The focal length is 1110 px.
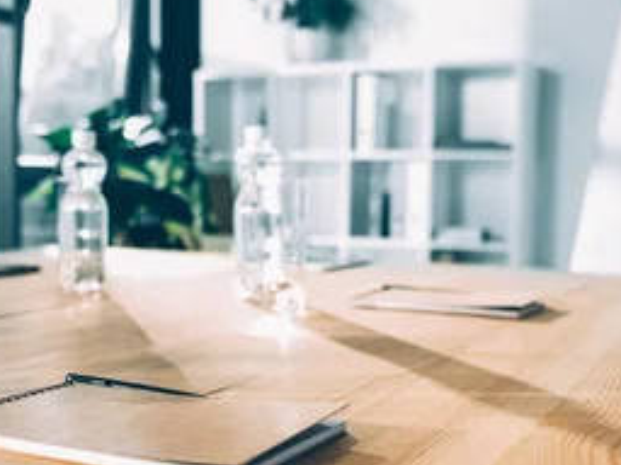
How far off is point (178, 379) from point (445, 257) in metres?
3.72

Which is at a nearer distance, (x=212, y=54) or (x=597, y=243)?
(x=597, y=243)

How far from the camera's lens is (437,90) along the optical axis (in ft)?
15.1

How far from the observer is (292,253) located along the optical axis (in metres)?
1.53

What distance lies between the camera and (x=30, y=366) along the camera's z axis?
3.27ft

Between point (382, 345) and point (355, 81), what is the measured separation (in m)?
3.56

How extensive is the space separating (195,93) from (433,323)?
13.0ft

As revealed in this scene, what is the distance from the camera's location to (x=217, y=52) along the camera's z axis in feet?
17.4

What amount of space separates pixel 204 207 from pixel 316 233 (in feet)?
1.84

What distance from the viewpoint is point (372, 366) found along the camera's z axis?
41.9 inches

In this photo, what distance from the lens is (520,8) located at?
4646 mm

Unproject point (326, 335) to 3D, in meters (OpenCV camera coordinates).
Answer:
(0.02, 0.12, 1.28)

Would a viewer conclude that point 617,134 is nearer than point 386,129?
Yes

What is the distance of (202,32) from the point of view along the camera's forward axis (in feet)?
17.6

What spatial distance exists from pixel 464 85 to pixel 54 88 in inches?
67.0

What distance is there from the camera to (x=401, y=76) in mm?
4803

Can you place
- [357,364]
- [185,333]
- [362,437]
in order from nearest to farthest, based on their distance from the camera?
[362,437], [357,364], [185,333]

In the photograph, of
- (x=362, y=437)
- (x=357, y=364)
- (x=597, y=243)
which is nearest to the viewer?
(x=362, y=437)

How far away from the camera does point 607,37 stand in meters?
4.54

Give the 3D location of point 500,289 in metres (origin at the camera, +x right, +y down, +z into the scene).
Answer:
(0.32, 0.10, 1.91)

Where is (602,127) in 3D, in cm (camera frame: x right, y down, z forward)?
(99, -36, 396)

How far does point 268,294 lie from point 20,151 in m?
2.84
